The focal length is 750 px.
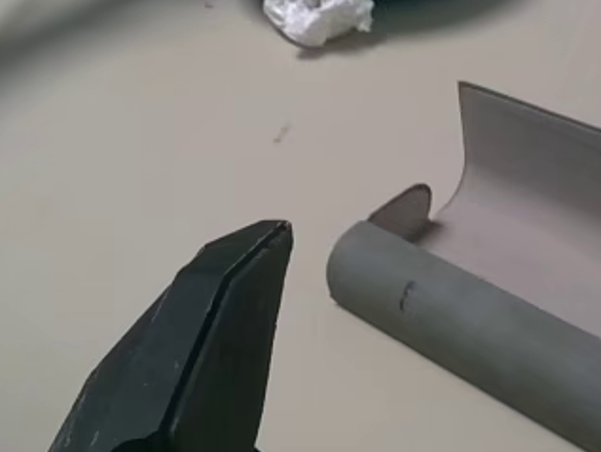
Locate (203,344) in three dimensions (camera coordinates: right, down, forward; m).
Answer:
(-0.011, 0.014, 0.094)

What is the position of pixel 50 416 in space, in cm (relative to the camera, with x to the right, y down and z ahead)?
(-7.7, 5.9, 24.8)

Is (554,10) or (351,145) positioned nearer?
(351,145)

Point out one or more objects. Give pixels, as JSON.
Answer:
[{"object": "glasses case", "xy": [571, 312]}]

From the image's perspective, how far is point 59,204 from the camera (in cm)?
33.4

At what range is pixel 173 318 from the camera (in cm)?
9.7

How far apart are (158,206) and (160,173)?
24 millimetres

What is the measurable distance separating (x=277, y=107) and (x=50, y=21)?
0.192 metres

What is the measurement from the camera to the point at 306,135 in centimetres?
35.4

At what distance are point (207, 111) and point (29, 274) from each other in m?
0.124

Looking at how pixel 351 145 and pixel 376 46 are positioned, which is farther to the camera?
pixel 376 46

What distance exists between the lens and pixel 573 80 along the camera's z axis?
367 millimetres

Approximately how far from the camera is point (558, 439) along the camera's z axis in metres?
0.215

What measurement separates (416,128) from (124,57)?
183 mm

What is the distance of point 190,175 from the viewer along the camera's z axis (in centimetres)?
34.0

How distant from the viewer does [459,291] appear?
0.764 feet

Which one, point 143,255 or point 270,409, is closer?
point 270,409

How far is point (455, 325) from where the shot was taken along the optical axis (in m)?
0.232
